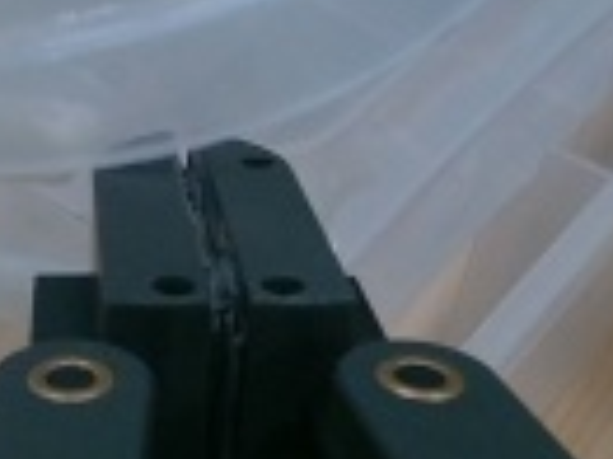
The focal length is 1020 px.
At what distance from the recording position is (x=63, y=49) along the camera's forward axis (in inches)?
3.88

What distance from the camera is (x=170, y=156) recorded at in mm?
115

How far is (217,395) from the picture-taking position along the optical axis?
3.45 inches

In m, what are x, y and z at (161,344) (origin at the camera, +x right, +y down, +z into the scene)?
(-0.012, 0.010, 0.084)

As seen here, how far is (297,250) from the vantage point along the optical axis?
93 millimetres

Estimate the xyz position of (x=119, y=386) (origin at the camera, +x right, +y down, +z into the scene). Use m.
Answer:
(-0.014, 0.012, 0.075)

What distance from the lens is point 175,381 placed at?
0.279 feet

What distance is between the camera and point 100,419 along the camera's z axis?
0.071m

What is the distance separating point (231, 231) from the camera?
0.095m

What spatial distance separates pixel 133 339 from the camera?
8.4 cm

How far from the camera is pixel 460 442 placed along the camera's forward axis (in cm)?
7.2
